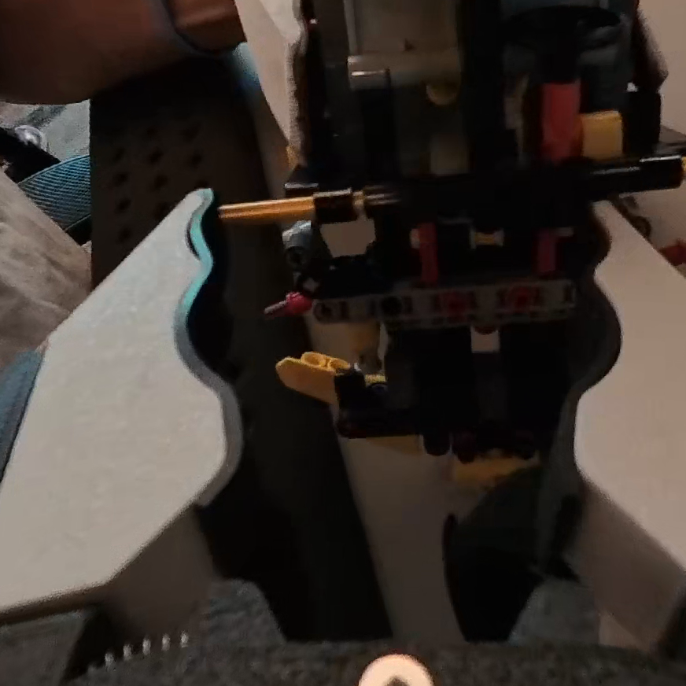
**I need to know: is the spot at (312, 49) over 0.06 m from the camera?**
yes

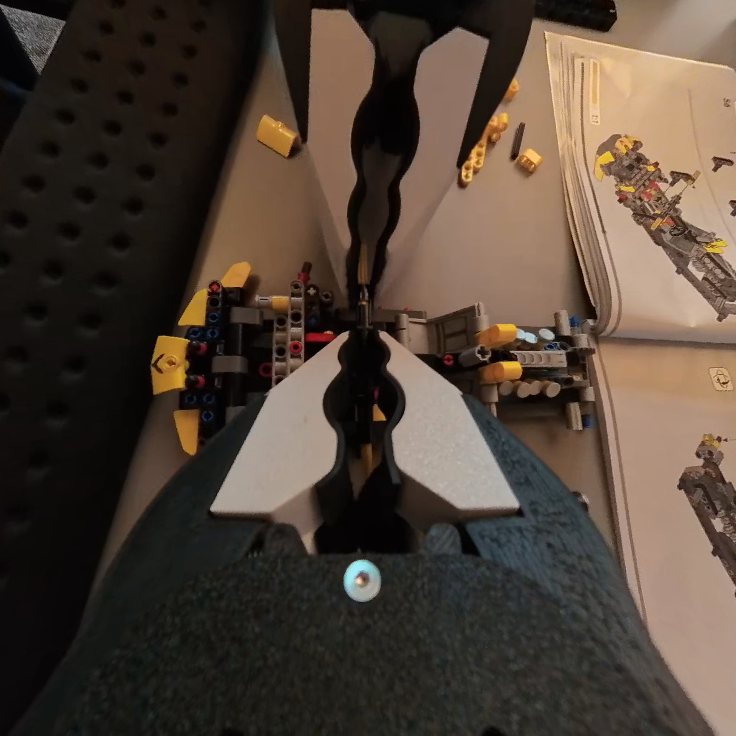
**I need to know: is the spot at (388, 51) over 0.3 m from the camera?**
no

